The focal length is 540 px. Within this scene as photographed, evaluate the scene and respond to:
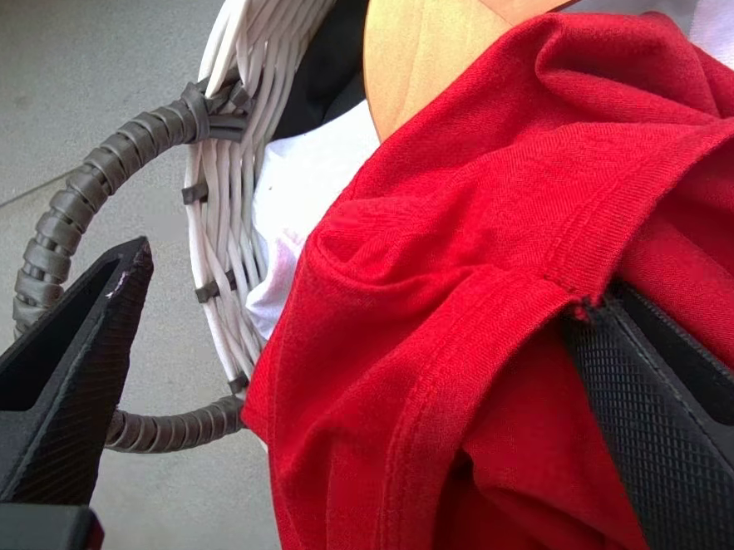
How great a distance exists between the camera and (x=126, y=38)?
1.673 ft

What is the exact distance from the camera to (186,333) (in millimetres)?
610

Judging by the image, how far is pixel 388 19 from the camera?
0.169 meters

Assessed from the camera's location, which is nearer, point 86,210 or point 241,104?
point 86,210

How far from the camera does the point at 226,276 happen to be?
0.683 feet

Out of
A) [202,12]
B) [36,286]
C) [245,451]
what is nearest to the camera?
[36,286]

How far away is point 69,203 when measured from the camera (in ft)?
0.459

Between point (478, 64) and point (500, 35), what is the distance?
1.0 cm

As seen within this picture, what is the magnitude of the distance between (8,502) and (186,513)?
704 millimetres

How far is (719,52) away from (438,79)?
3.14 inches

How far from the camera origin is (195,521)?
26.68 inches

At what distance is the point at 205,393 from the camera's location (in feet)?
2.075

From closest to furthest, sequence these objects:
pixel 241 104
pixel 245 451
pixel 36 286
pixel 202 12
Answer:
pixel 36 286 < pixel 241 104 < pixel 202 12 < pixel 245 451

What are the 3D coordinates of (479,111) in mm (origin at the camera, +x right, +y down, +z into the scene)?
(32, -47, 159)

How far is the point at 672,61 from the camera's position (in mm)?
151

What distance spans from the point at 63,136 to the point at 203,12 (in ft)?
0.644

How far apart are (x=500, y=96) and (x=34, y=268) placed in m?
0.139

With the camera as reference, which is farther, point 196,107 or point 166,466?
point 166,466

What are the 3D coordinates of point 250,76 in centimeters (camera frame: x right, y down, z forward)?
(-4.1, -7.0, 18.6)

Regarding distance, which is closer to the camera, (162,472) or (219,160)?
(219,160)

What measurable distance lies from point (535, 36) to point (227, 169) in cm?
11.0

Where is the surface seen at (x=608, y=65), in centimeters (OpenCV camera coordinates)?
(6.6, -5.7, 15.6)

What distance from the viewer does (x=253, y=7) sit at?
174mm
